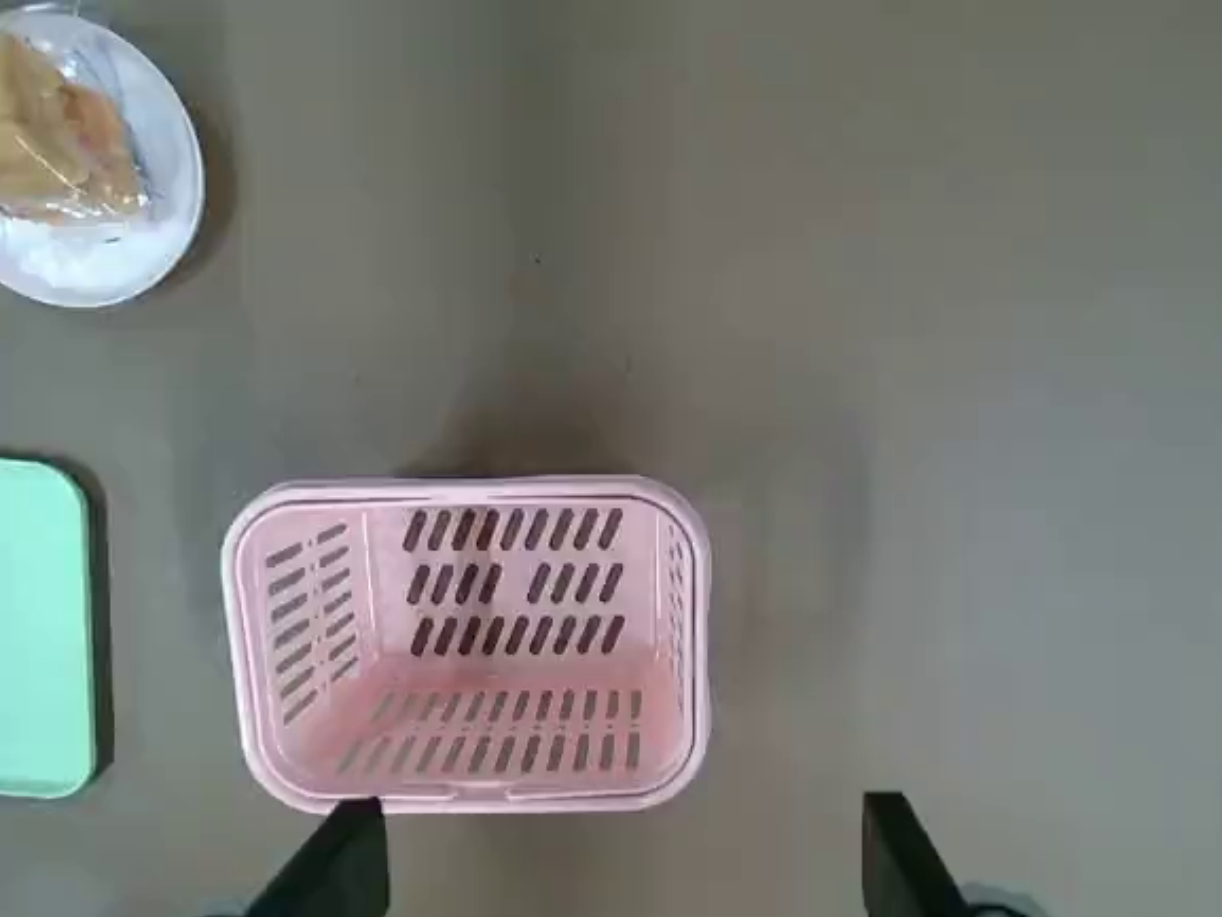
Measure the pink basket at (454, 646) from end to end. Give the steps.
True size ≈ 27.3 cm
Endpoints: (231, 644), (704, 644)
Apparent size = 704 − 231 = 473 px
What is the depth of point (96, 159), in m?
0.520
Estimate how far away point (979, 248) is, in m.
0.571
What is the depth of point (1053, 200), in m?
0.565
